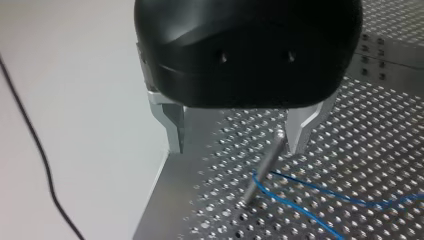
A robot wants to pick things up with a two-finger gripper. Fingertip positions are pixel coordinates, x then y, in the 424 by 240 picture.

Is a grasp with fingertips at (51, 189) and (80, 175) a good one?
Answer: No

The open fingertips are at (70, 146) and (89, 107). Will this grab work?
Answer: No

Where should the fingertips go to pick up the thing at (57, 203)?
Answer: [[19, 132], [44, 123]]

